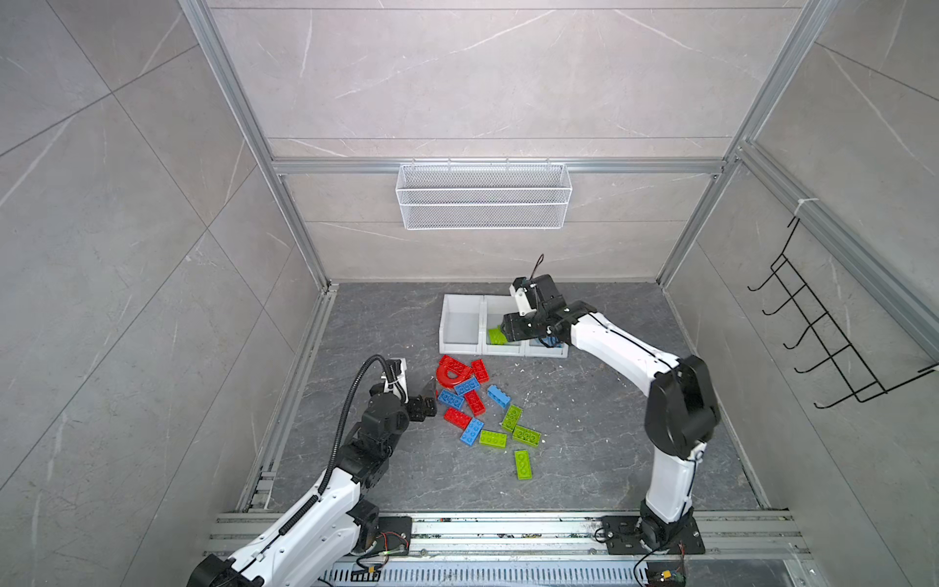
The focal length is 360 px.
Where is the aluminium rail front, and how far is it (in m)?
(733, 536), 0.766 m
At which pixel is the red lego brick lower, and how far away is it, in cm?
(458, 417), 90.1 cm
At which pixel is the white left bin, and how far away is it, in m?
(460, 331), 1.088 m
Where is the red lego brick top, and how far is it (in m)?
(479, 366), 0.999 m
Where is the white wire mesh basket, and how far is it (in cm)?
(540, 202), 89.7 cm
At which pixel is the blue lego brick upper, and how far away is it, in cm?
(470, 384), 95.8 cm
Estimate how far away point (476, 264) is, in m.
1.218
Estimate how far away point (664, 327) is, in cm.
111.6
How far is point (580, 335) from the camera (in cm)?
63.6
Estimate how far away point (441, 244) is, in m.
1.160
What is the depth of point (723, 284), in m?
0.994
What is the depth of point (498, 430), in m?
0.900
